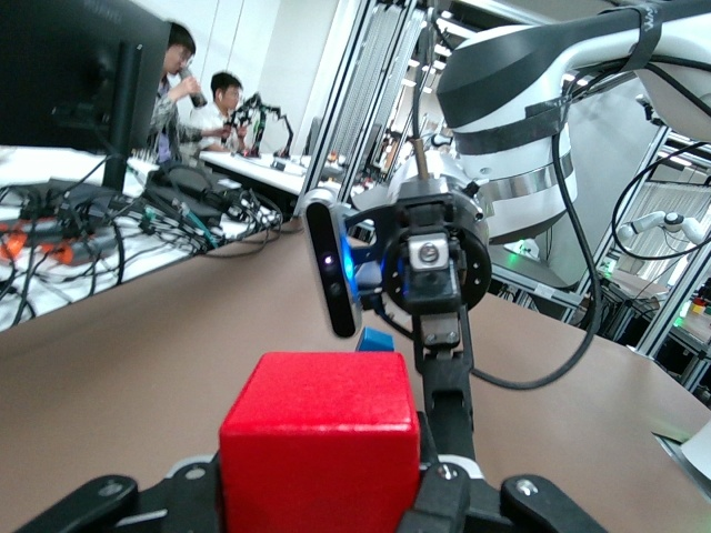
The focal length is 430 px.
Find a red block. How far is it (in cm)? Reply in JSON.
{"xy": [319, 432], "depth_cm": 10.5}
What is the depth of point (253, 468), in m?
0.107
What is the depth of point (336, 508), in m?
0.107
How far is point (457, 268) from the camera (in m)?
0.295
